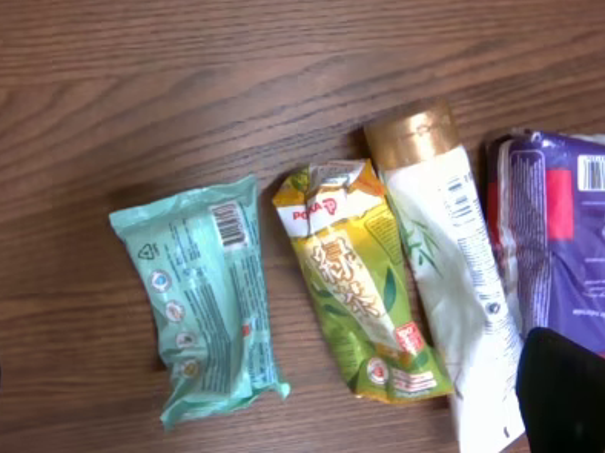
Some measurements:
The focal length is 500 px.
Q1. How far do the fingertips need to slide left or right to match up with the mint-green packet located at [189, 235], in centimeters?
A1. 3.4 centimeters to the left

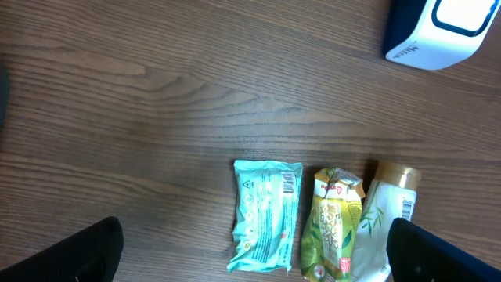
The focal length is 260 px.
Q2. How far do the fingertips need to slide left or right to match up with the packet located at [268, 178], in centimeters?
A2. 1.9 centimeters to the right

